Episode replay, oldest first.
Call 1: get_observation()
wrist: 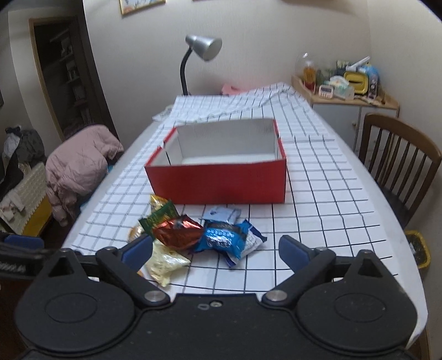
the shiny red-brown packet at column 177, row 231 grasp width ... 6.3 centimetres
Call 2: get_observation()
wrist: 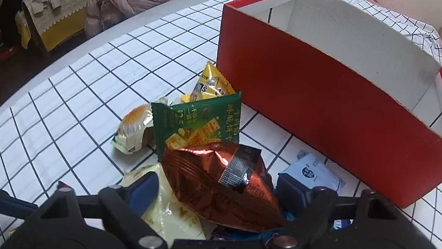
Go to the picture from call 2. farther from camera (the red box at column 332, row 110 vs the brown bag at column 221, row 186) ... The red box
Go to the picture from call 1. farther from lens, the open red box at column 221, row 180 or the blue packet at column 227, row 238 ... The open red box
